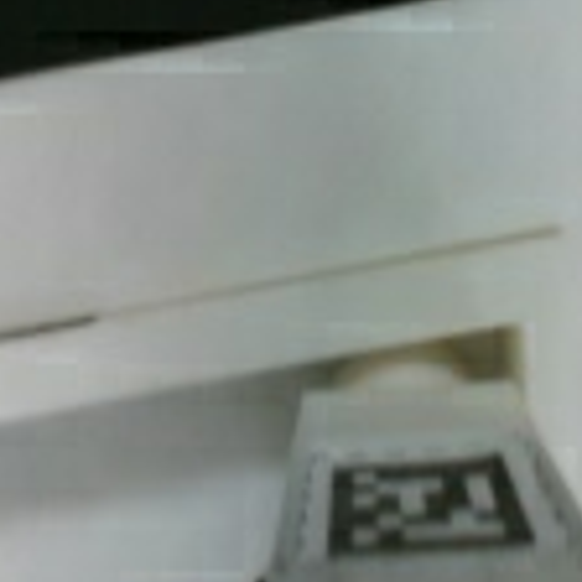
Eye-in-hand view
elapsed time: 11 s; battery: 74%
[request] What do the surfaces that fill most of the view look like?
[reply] They are plain, pale white or light grey surfaces, with a thin dark line running across at a slant.
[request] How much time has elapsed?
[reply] 11 seconds
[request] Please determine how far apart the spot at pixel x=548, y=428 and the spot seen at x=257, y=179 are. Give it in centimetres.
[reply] approximately 4.8 centimetres
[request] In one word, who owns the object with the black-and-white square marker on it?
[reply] Unknown
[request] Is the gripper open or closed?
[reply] I can't tell, because the view doesn't clearly show whether the gripper is open or closed.
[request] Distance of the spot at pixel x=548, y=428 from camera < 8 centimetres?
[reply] no
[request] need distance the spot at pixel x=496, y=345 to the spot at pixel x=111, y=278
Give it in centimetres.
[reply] approximately 5.8 centimetres
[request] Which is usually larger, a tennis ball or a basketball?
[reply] A basketball is usually larger than a tennis ball.
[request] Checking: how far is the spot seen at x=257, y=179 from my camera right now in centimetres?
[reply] approximately 12.1 centimetres
